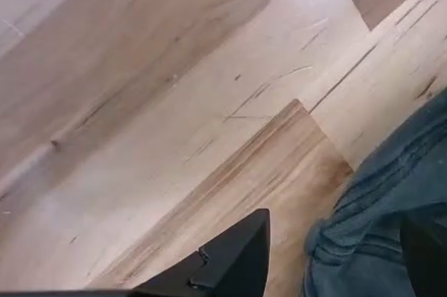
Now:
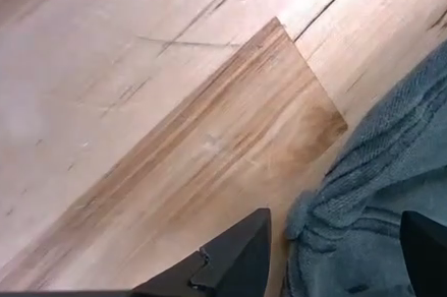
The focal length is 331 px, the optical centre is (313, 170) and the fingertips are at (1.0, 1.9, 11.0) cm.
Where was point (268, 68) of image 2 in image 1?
[291, 131]
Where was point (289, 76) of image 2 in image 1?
[307, 136]
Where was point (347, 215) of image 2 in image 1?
[348, 237]
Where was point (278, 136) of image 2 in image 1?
[299, 177]
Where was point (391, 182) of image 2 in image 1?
[382, 213]
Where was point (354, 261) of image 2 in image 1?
[364, 282]
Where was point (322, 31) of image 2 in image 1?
[329, 105]
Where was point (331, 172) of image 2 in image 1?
[337, 204]
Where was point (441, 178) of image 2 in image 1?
[439, 215]
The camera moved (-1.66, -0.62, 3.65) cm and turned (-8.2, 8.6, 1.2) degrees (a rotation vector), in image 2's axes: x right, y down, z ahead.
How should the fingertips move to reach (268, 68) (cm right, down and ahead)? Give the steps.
Same point in image 1: (291, 131)
Lens distortion: small
Without the rotation = (291, 131) rotated by (8.2, -8.6, -1.2) degrees = (237, 81)
Parallax in x = 237 - 268 = -31 px
Pixels from centre = 237 - 313 = -76 px
Depth = (focal length · move right - pixels from centre · move ahead) / parallax = (331 · (-1.66) - (-76) · 3.65) / (-31) = (-549.46 - (-277.4)) / (-31) = -272.06 / (-31) = 8.8 cm
Right of the camera = (x - centre x) · depth / focal length = (268 - 313) · 8.8 / 331 = -1.2 cm
Down from the camera = (y - centre y) · depth / focal length = (68 - 170) · 8.8 / 331 = -2.7 cm
From the fingertips = (right, down, depth) - fingertips = (-1.2, -2.7, 8.8) - (1.0, 1.9, 11.0) = (-2.2, -4.6, -2.2) cm
Between the fingers? no
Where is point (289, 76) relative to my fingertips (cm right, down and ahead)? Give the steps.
Same point in image 1: (307, 136)
Lens distortion: small
Without the rotation = (307, 136) rotated by (8.2, -8.6, -1.2) degrees = (255, 87)
Parallax in x = 255 - 289 = -34 px
Pixels from centre = 255 - 313 = -58 px
Depth = (focal length · move right - pixels from centre · move ahead) / parallax = (331 · (-1.66) - (-58) · 3.65) / (-34) = (-549.46 - (-211.7)) / (-34) = -337.76 / (-34) = 9.9 cm
Right of the camera = (x - centre x) · depth / focal length = (289 - 313) · 9.9 / 331 = -0.7 cm
Down from the camera = (y - centre y) · depth / focal length = (76 - 170) · 9.9 / 331 = -2.8 cm
From the fingertips = (right, down, depth) - fingertips = (-0.7, -2.8, 9.9) - (1.0, 1.9, 11.0) = (-1.7, -4.7, -1.1) cm
Between the fingers? no
